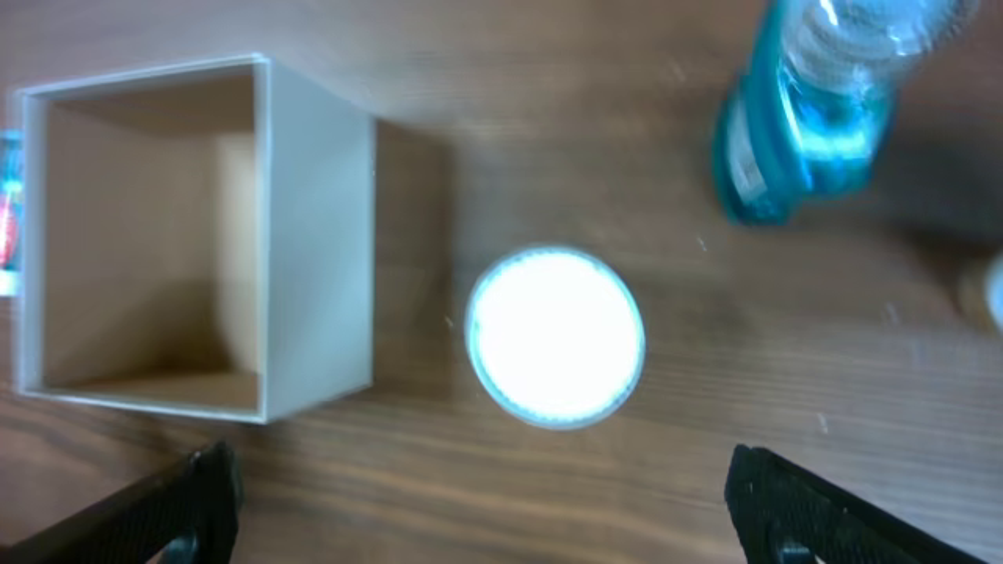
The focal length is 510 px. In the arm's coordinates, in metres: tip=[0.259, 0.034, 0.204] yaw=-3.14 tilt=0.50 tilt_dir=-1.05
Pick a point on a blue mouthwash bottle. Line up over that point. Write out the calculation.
Blue mouthwash bottle: pixel (806, 115)
Spot straight below the gripper: (592, 338)
Gap right in the picture ~ 0.079 m
Gap up in the picture ~ 0.090 m
Picture right, in the arm's axes = (cos(yaw), sin(yaw)) = (cos(-3.14), sin(-3.14)) = (-1.000, -0.002)
Picture up, in the arm's axes = (-sin(yaw), cos(yaw)) = (0.002, -1.000)
Move = gap right * picture right + gap up * picture up = 0.079 * (-1.000, -0.002) + 0.090 * (0.002, -1.000) = (-0.079, -0.090) m
Goal = tip + move = (0.259, 0.034) + (-0.079, -0.090) = (0.180, -0.056) m
Distance to move = sqrt((-0.079)**2 + (-0.090)**2) = 0.120 m
Lined up before the move (within 0.02 m)? 0.120 >= 0.02, so no
